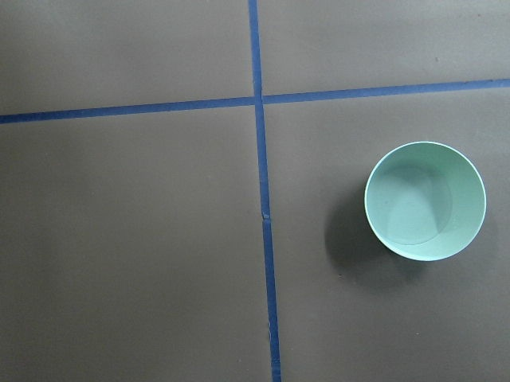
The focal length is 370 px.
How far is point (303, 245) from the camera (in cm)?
41.7
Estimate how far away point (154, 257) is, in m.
0.419
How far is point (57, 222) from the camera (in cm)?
42.4
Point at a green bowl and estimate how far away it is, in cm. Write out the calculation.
Location: (425, 202)
Edges: (425, 142), (425, 260)
Size in pixels = 260 - 142 = 118 px
Actual size: about 12.1 cm
Depth = focal length * actual size / size in pixels = 370 * 12.1 / 118 = 37.9 cm
